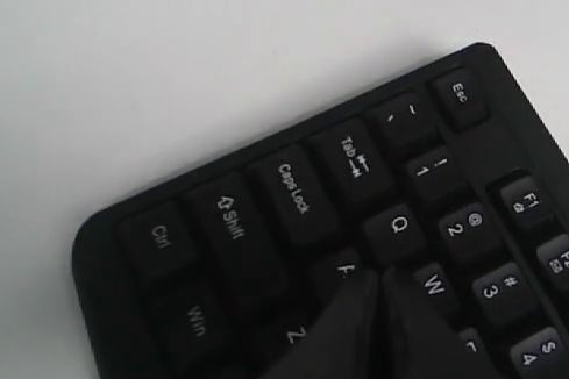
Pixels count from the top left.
(1) what sideways move puts the gripper in line with the keyboard at (x=435, y=174)?
Solution: Right: 1.7 cm.
(2) How much more forward travel do the fingers need to be level with the keyboard at (x=435, y=174)?
Solution: 5.3 cm.
